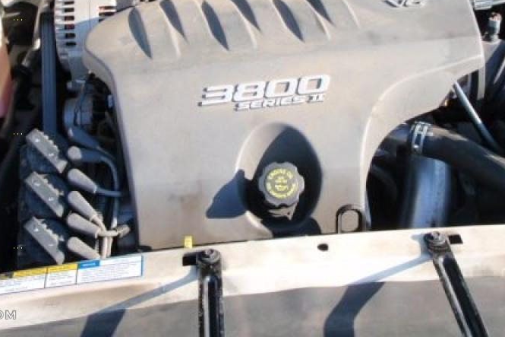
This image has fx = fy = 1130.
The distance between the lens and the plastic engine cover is 148 cm.
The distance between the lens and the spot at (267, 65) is 148 cm.
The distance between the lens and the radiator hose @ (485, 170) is 151 cm.
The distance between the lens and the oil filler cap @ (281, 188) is 145 cm.
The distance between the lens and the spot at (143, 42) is 151 cm.
